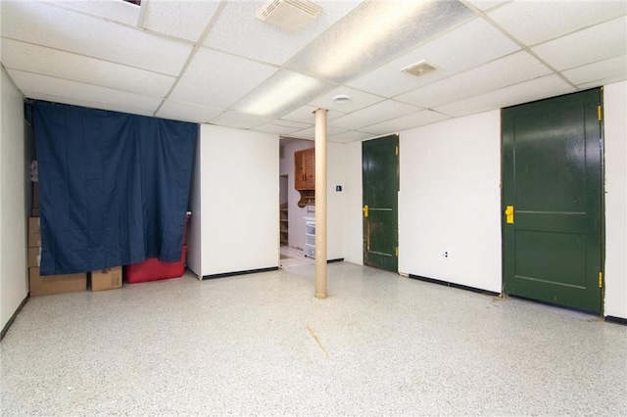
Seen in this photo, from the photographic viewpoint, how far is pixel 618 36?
2.22 m

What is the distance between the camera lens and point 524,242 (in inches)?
149

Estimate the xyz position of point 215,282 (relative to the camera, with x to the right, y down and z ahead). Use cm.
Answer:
(-153, 115, 471)

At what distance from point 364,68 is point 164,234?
3.69 meters

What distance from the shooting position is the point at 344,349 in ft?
8.32

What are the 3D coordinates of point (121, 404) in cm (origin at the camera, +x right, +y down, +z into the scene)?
(-117, 120, 185)

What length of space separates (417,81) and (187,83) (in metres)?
2.36

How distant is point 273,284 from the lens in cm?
461

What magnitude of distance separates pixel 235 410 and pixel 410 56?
289 cm

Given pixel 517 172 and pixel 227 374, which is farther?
pixel 517 172

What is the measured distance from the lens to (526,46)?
7.78 ft

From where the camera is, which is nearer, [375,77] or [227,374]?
[227,374]

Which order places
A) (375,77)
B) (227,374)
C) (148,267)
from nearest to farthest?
(227,374) < (375,77) < (148,267)

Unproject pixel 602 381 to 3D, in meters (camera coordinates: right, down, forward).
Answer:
(2.00, 1.19, 2.09)

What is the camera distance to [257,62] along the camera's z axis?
267cm

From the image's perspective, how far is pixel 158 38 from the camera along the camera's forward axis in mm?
2275

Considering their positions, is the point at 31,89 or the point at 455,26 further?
the point at 31,89

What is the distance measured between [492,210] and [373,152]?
2354mm

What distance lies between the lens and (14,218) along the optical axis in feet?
10.4

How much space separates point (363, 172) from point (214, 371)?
14.8 feet

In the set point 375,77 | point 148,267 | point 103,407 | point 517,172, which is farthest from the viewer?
point 148,267

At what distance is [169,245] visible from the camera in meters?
4.63

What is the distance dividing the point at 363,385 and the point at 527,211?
3.10 m
